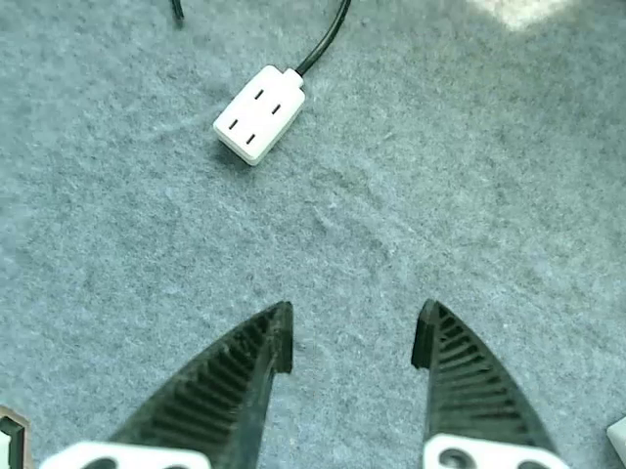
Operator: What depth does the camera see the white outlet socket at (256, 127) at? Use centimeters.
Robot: About 23.8cm.
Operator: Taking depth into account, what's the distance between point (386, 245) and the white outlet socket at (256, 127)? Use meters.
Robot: About 0.099m.
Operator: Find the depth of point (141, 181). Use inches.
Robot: About 10.0in.
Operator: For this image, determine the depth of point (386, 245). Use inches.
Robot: About 10.2in.
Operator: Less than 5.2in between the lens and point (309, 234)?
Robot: Nope.
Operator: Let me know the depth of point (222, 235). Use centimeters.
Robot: About 25.5cm.
